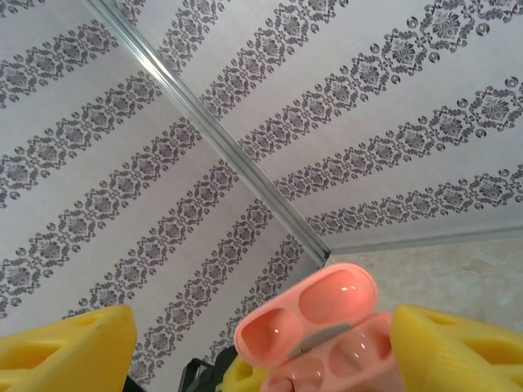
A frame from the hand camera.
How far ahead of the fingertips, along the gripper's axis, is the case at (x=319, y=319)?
2.0cm.
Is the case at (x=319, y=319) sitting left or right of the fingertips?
Right.
